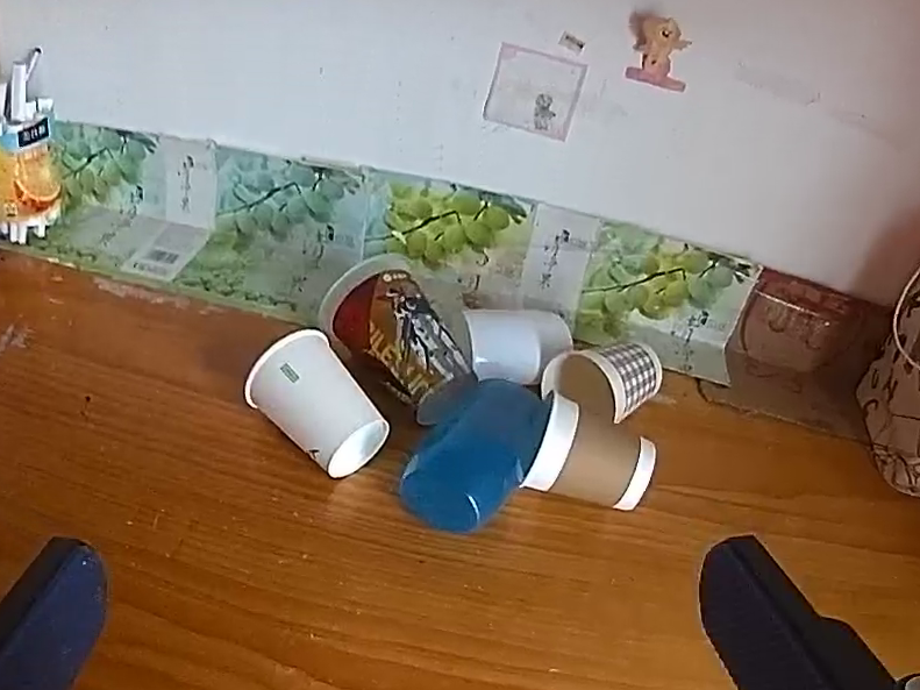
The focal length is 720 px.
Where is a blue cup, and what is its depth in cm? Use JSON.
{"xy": [471, 454], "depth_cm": 45.3}
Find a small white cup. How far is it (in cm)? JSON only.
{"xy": [518, 343], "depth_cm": 55.2}
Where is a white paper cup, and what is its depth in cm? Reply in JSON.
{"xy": [316, 402], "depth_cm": 47.1}
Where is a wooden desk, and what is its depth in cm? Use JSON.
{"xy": [396, 678], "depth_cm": 37.8}
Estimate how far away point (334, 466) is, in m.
0.47
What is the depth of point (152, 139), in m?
0.67
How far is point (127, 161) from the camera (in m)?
0.69
